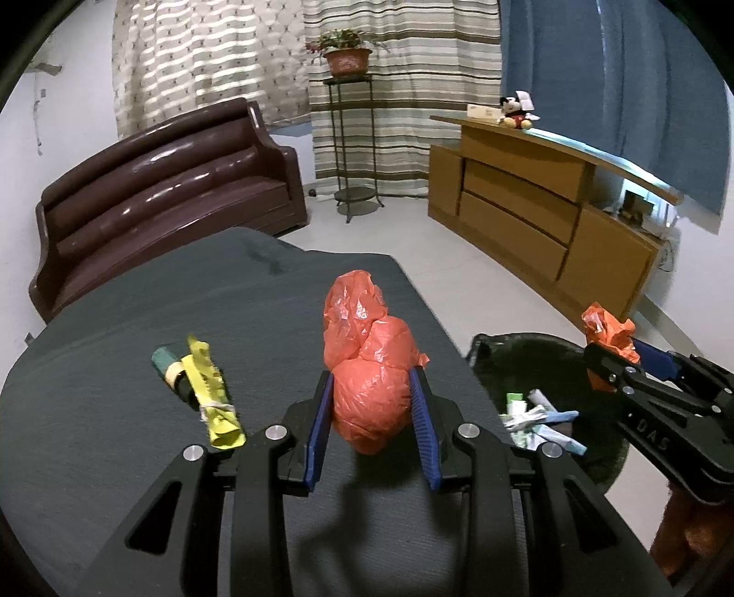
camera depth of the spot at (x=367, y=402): 10.5 centimeters
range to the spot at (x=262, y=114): 158.0 centimeters
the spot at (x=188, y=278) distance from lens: 33.0 centimeters
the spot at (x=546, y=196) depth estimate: 86.5 centimeters
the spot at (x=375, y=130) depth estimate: 162.6 centimeters
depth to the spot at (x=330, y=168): 187.2 centimeters
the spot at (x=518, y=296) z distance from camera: 111.0 centimeters
